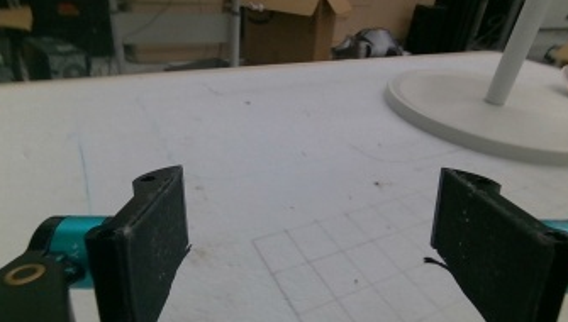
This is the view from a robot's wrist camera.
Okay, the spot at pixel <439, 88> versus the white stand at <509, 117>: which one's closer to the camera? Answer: white stand at <509, 117>
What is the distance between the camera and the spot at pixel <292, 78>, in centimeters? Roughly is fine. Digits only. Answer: 42
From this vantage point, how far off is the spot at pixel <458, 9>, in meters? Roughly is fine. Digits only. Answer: 1.36
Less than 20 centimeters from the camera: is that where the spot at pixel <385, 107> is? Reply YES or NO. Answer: NO.
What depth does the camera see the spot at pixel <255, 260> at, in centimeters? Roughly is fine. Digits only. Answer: 18
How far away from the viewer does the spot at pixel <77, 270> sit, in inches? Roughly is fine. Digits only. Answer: 3
